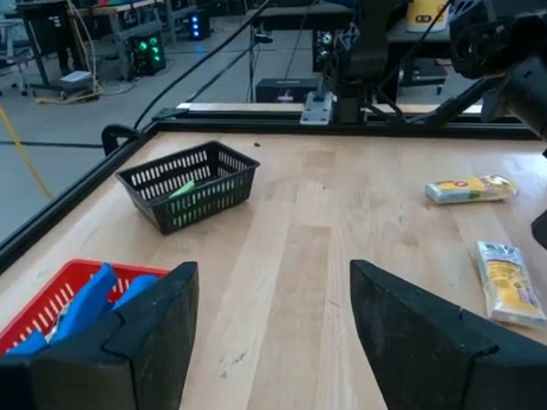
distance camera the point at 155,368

Approx. 6.8 cm

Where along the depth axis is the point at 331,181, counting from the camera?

Approx. 54.9 cm

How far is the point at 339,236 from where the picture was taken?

Approx. 44.1 cm

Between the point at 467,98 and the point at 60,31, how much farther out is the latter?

Approx. 327.3 cm

